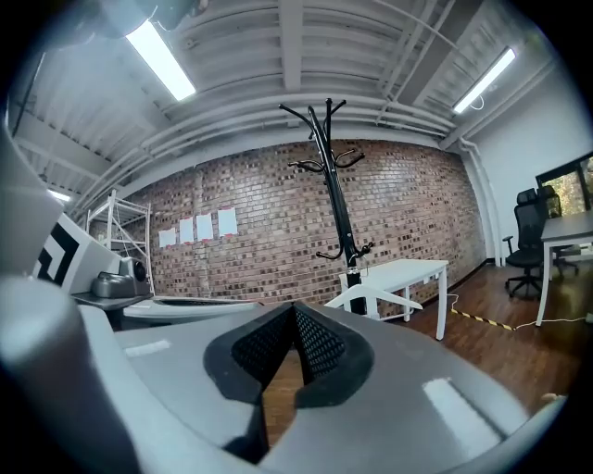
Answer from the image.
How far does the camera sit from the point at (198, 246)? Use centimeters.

roughly 140.9 centimeters

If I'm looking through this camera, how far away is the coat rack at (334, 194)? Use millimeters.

roughly 483 millimeters

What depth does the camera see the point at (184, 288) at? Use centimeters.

roughly 134.9 centimeters

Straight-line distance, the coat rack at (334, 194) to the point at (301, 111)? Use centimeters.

roughly 149.3 centimeters

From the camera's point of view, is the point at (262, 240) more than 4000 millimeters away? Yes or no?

no

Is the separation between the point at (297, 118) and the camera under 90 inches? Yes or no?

yes

